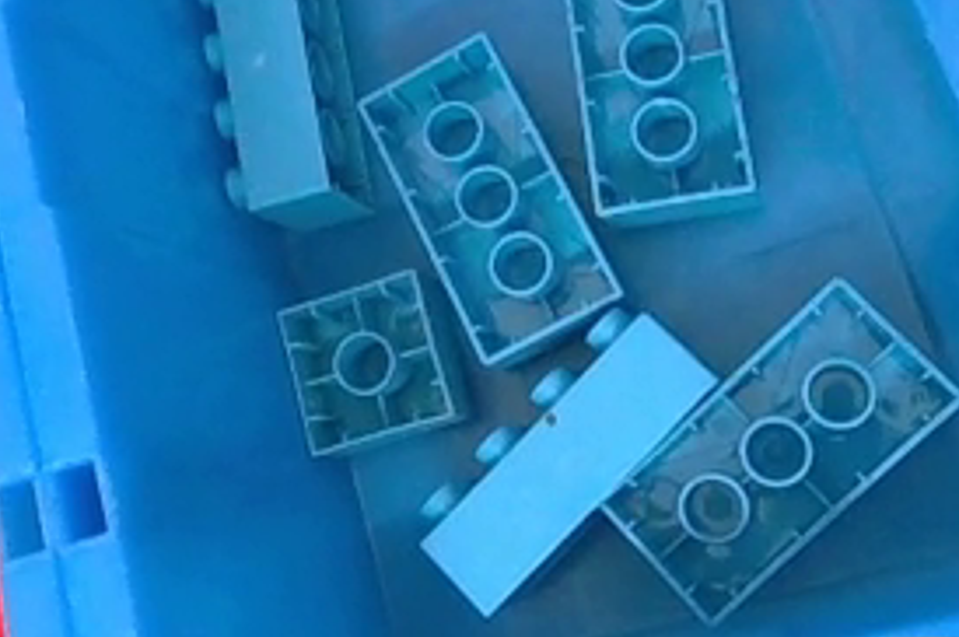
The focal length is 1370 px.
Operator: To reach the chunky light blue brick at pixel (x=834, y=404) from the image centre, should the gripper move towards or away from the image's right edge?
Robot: towards
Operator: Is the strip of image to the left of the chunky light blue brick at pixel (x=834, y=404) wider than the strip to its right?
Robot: yes
